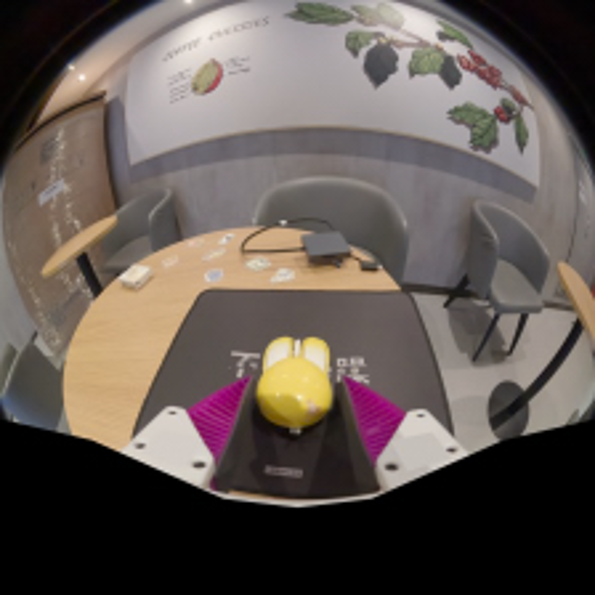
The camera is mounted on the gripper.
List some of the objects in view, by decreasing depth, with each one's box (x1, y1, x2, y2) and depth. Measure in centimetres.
gray chair: [101, 189, 181, 274]; 153.0 cm
gray chair: [252, 175, 409, 282]; 99.2 cm
white sticker: [247, 258, 271, 271]; 38.3 cm
white sticker: [205, 268, 223, 282]; 36.6 cm
white sticker: [271, 268, 295, 282]; 35.5 cm
black cable: [348, 252, 382, 271]; 35.2 cm
small white box: [120, 266, 151, 290]; 34.8 cm
black desk mat: [135, 290, 452, 433]; 24.0 cm

